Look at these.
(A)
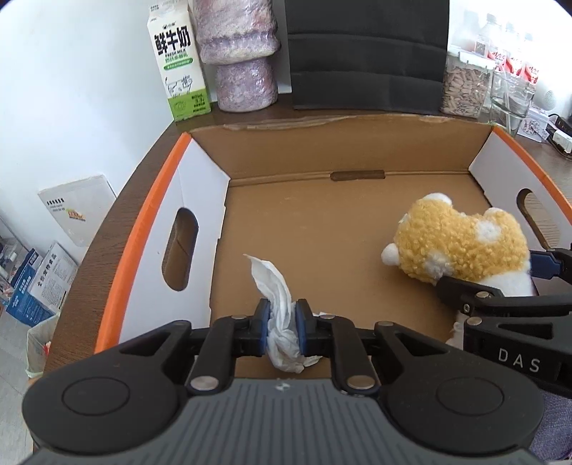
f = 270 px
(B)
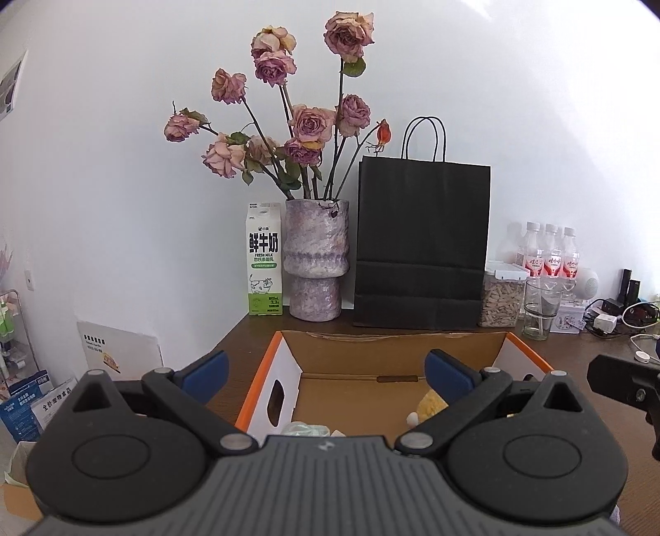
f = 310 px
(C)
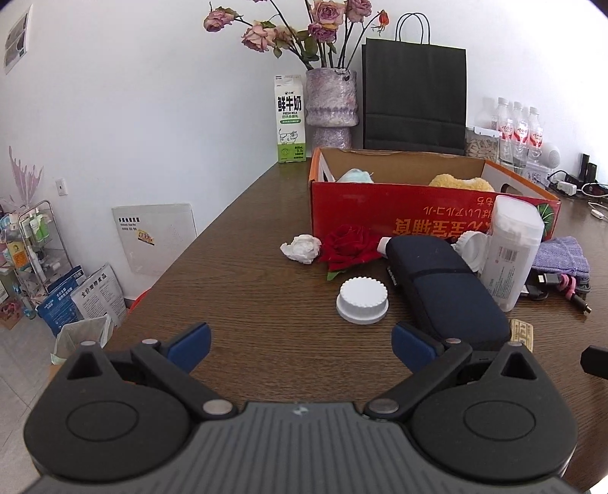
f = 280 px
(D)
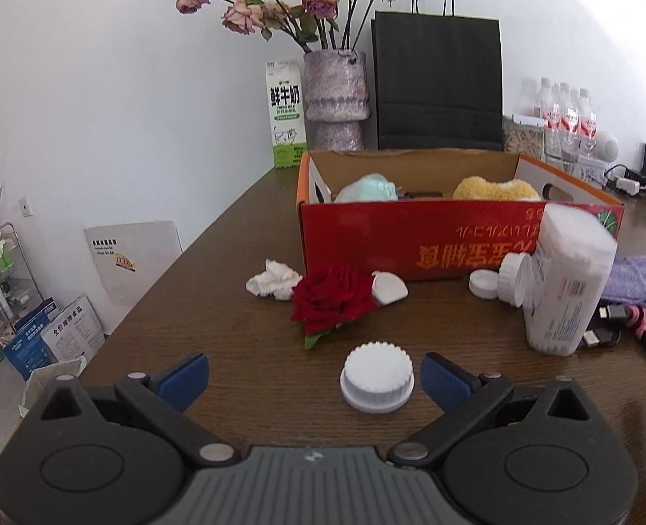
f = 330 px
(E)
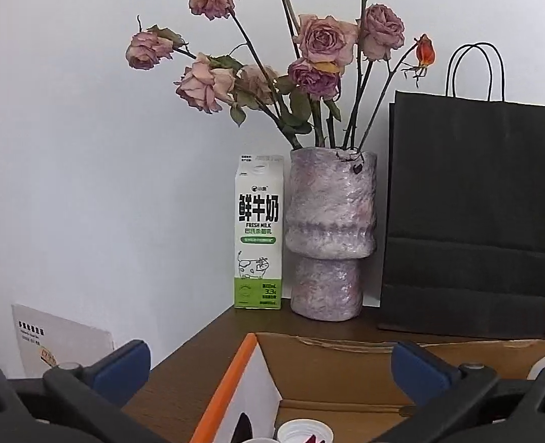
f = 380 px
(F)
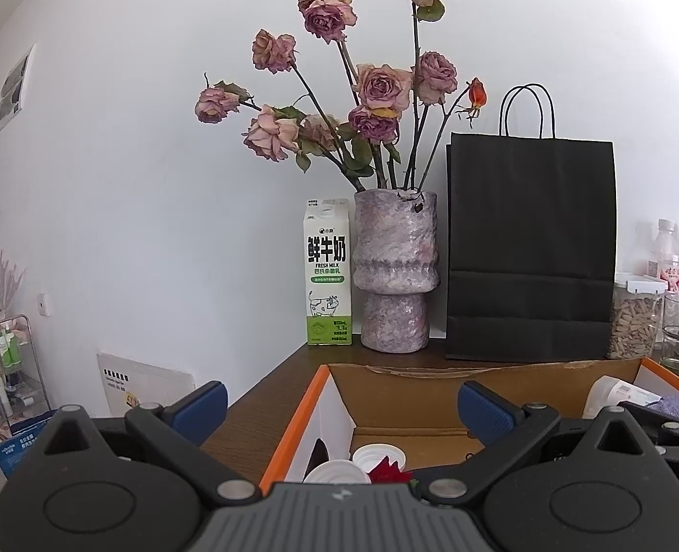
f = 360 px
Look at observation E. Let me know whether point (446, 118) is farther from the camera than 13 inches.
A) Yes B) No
A) Yes
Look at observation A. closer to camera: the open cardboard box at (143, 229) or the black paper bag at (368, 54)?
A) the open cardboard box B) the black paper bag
A) the open cardboard box
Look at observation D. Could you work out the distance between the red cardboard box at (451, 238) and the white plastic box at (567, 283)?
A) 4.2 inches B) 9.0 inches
A) 4.2 inches
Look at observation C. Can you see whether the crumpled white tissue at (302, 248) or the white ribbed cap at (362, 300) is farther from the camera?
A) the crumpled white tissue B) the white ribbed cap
A) the crumpled white tissue
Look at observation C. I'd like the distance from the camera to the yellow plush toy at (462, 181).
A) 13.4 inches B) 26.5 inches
A) 13.4 inches
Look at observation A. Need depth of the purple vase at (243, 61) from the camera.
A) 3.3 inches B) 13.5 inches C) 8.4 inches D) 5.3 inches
B) 13.5 inches
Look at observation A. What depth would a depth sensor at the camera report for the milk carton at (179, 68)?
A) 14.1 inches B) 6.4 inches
A) 14.1 inches
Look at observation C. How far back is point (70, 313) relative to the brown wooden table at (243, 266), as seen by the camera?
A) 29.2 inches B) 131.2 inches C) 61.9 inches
A) 29.2 inches
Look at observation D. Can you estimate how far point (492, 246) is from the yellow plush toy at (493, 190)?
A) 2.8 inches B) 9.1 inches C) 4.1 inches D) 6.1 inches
C) 4.1 inches
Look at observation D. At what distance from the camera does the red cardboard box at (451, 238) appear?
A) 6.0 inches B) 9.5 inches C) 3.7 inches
B) 9.5 inches
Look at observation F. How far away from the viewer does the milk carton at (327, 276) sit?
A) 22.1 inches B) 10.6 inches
A) 22.1 inches
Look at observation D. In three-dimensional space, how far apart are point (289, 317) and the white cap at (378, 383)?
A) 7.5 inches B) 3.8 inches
B) 3.8 inches
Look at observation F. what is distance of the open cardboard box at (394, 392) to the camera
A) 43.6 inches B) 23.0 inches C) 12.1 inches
C) 12.1 inches
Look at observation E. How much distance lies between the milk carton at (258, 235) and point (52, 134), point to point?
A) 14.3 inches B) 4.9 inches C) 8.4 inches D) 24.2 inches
D) 24.2 inches
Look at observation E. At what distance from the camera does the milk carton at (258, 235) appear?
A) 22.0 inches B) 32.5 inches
A) 22.0 inches
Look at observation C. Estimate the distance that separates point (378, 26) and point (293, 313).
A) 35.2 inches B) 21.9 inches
B) 21.9 inches
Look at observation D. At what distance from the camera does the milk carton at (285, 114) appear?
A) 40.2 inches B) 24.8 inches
B) 24.8 inches
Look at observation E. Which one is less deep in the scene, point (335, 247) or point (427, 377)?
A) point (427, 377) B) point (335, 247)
A) point (427, 377)
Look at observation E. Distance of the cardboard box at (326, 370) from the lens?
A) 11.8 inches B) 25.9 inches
A) 11.8 inches
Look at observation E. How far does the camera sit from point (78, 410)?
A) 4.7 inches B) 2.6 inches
B) 2.6 inches
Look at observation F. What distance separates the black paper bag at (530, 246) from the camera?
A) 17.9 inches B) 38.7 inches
A) 17.9 inches
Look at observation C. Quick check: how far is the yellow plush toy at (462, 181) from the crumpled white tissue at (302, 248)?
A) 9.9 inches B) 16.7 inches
A) 9.9 inches
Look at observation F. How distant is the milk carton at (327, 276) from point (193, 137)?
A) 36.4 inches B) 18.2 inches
B) 18.2 inches
